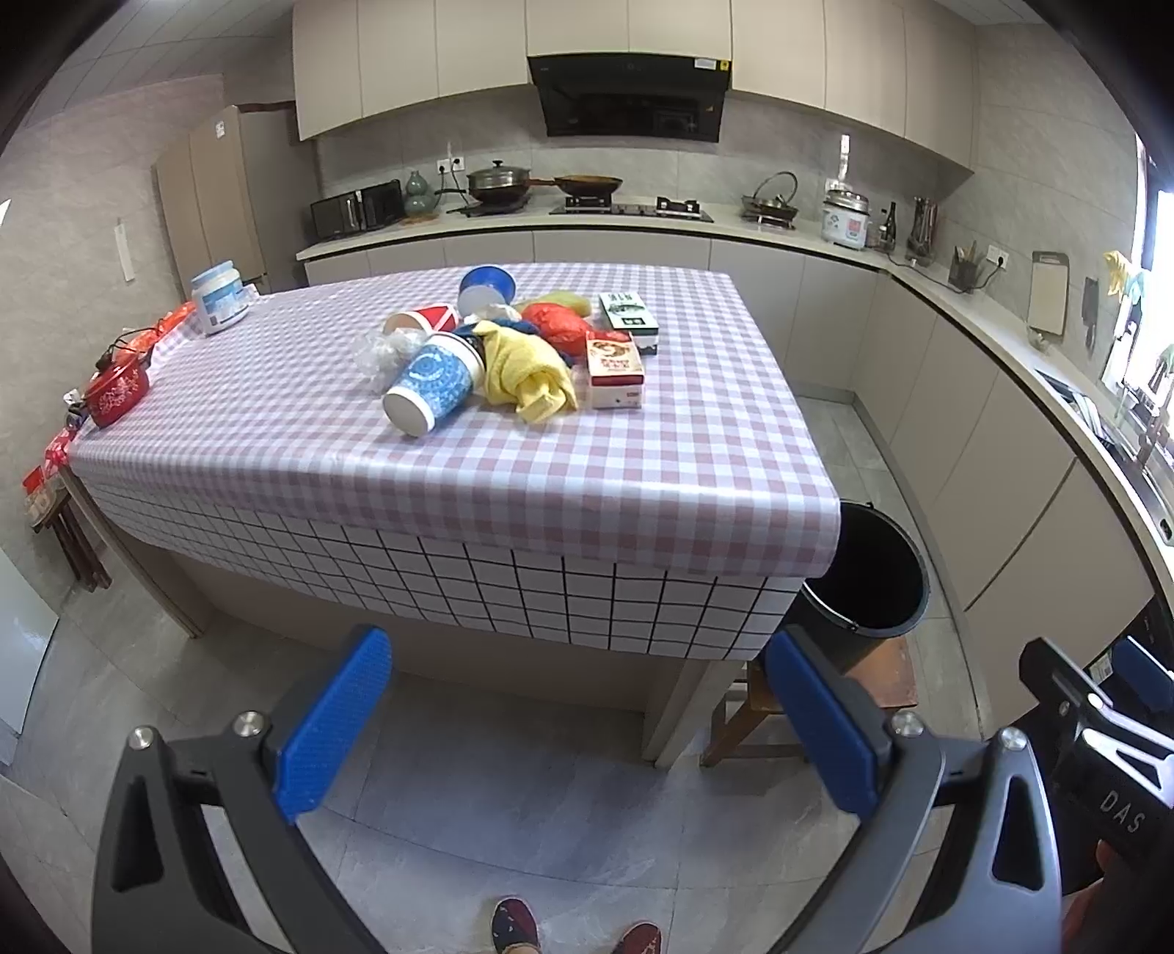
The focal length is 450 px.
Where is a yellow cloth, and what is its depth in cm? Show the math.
Pixel: (523, 371)
Opposite edges: (484, 375), (564, 362)
Apparent size = sqrt((564 - 484)^2 + (375 - 362)^2) = 81 px
Actual size: about 7.8 cm
Depth = focal length * actual size / apparent size = 450 * 7.8 / 81 = 43.3 cm
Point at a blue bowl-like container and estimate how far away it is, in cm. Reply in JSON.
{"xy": [486, 286], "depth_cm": 54.2}
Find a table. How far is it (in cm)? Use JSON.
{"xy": [295, 412], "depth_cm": 45.4}
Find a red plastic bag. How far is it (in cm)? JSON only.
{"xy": [558, 323], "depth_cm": 48.4}
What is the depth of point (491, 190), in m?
1.80
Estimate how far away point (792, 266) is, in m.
1.62
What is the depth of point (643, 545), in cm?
35.3
